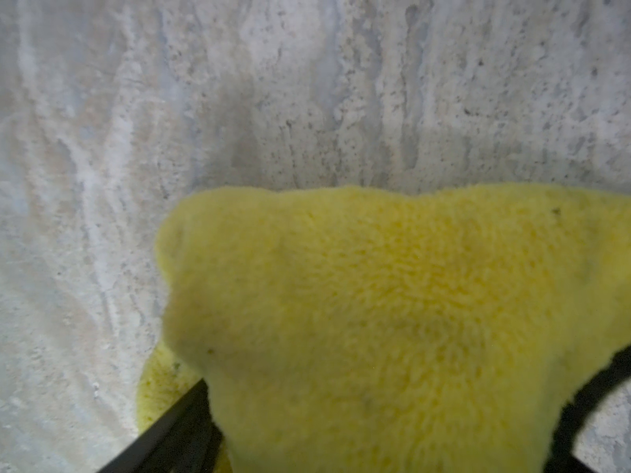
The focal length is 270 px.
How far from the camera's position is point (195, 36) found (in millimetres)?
87

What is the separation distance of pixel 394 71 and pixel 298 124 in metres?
0.034

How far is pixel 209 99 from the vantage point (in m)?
0.089

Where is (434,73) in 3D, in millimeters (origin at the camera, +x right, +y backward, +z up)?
(38, -80, 48)

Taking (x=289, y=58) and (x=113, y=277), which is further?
(x=113, y=277)

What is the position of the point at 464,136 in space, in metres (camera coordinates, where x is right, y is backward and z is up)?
(0.049, -0.082, 0.030)

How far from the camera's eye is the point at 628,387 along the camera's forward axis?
90 millimetres

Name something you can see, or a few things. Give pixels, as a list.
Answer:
- yellow cloth [406,307]

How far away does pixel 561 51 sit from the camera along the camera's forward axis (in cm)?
7.5

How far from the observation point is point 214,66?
8.7 cm

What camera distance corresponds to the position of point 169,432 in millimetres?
70

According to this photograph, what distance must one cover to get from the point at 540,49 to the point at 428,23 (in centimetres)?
3.6

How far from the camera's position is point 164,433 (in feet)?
0.227

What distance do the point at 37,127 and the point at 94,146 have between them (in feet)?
0.062

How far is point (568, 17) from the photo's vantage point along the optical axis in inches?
2.87
